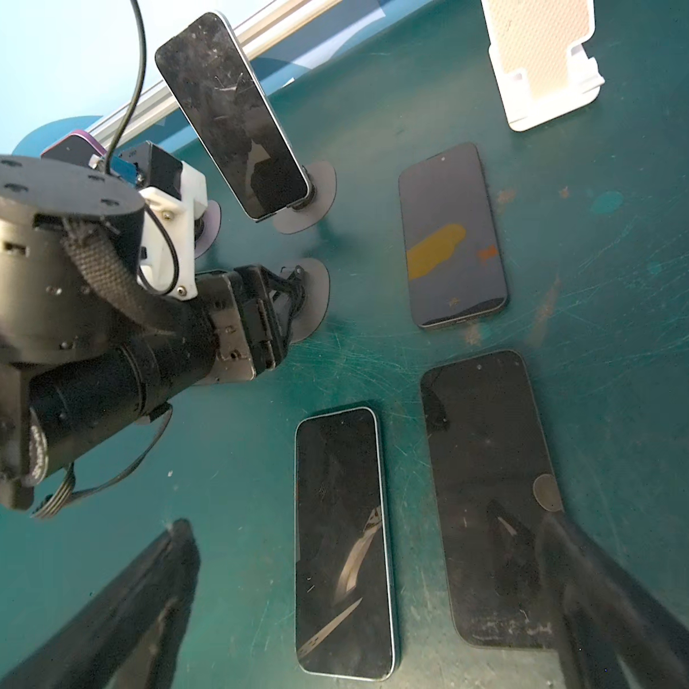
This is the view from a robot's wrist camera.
**In a straight line, how far is the light-edged phone seen at column 454, row 259 from the fingertips? Tell me briefly.**
0.232m, roughly.

**Do the fingers need to come up or go down in the wrist cam's view to aim at the dark phone seen at column 343, row 563? Tell me briefly.**
Should be down.

**Relative to my gripper, is the grey round-based phone stand seen at column 293, row 221 on the left or the right? Tell me briefly.**
Confirmed: left.

**L/R offset to the dark phone seen at column 343, row 563 from the tips? Tell me briefly.**
Best guess: 0.009m left.

**What is the forward (approach-axis) distance from the jaw tips to the dark phone seen at column 343, row 563? Tell me briefly.**
Approx. 0.097m.

**Distance of the grey round-based phone stand seen at column 293, row 221 from the lens? Answer in a sentence.**
That's 0.407m.

